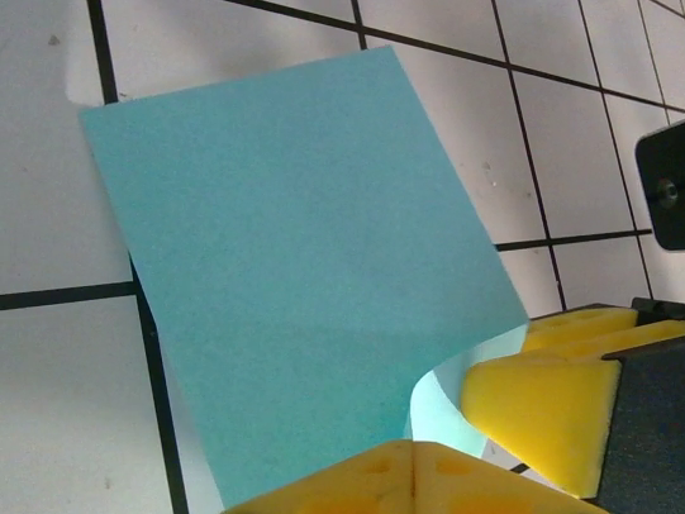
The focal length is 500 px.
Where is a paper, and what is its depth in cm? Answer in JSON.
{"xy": [317, 261], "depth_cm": 14.8}
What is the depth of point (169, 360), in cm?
14.3
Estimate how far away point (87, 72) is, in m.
0.143
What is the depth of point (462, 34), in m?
0.255
